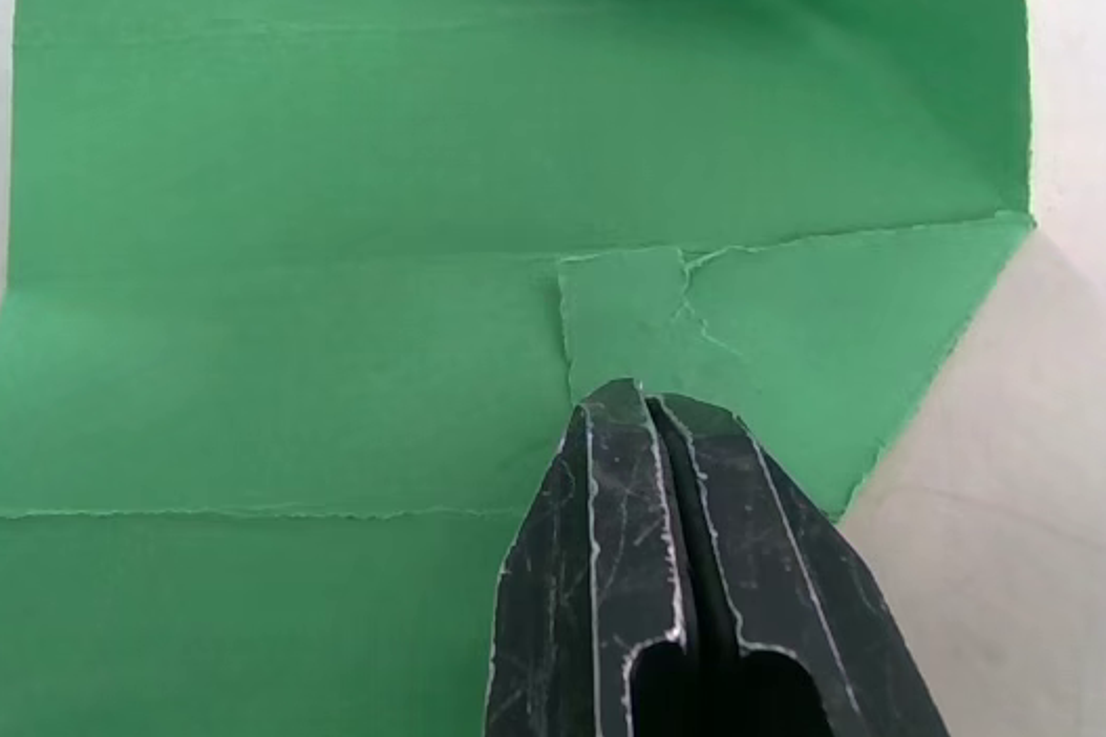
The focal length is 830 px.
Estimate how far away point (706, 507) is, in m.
0.067
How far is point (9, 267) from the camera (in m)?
0.126
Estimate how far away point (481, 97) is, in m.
0.140
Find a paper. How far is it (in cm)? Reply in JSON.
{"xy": [764, 30], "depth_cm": 14.5}
